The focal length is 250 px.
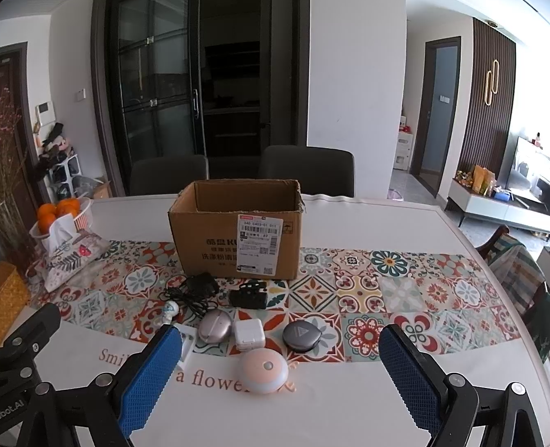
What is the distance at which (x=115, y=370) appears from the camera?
0.986 feet

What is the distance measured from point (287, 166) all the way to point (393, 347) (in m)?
0.944

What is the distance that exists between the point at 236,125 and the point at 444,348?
3540 mm

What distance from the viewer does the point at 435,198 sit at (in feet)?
8.922

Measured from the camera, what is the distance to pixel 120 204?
2.745 feet

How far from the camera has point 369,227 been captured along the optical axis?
668mm

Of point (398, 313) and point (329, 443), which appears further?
point (398, 313)

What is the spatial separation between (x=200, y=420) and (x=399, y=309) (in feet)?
1.290

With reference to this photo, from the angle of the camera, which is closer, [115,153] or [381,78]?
[381,78]

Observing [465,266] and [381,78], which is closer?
[465,266]

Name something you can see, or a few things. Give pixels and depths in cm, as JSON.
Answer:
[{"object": "cardboard box", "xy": [235, 236], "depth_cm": 43.6}, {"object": "black adapter", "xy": [203, 284], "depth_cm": 44.0}, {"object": "bench", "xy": [317, 425], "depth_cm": 25.0}]

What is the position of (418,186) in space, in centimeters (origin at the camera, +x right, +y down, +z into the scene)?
(196.8, -56.4, 307.1)

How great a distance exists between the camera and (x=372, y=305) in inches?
16.94

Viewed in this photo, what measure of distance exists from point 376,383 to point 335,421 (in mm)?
87

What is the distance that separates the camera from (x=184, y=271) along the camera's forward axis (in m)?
0.495

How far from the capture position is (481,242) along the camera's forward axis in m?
1.884

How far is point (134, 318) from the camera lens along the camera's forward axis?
15.75 inches

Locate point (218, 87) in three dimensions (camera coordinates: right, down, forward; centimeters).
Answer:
(-78.1, -193.6, 313.5)
